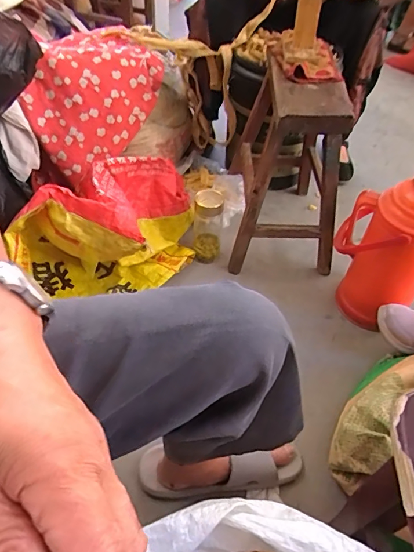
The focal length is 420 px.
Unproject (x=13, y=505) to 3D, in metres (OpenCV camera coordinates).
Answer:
(-0.077, 0.091, 0.167)

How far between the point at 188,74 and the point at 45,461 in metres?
1.250

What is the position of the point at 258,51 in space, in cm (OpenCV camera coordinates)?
(13.4, -58.3, 109.7)

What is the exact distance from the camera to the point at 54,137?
103.3 cm

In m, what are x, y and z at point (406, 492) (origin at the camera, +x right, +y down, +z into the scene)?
(0.161, 0.175, 0.340)

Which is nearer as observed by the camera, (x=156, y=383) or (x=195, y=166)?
(x=156, y=383)

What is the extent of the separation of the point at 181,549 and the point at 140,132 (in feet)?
3.361

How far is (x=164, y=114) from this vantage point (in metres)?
1.176

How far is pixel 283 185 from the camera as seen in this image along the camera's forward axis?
133.6cm

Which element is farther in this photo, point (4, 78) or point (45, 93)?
point (45, 93)

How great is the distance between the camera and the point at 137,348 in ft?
1.210

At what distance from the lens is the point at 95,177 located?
0.920 metres

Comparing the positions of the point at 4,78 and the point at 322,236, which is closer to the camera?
the point at 4,78

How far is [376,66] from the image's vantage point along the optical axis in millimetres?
1237

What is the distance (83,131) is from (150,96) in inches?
7.61

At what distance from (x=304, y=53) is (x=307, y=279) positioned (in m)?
0.519

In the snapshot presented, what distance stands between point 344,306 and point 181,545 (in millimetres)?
727

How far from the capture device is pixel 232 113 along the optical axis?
1201 mm

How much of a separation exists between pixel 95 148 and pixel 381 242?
716mm

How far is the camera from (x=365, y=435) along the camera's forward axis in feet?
2.097

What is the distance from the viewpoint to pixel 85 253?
850 mm

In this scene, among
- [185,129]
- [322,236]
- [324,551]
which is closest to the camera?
[324,551]

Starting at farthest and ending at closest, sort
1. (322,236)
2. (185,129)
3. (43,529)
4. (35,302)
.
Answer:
(185,129) > (322,236) > (35,302) > (43,529)
